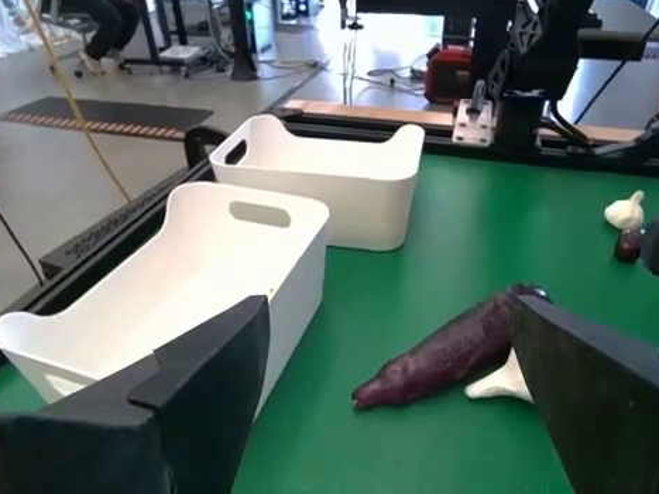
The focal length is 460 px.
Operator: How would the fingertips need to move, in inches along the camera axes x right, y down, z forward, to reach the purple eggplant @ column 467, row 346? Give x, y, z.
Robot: (2.7, 1.9, 7.8)
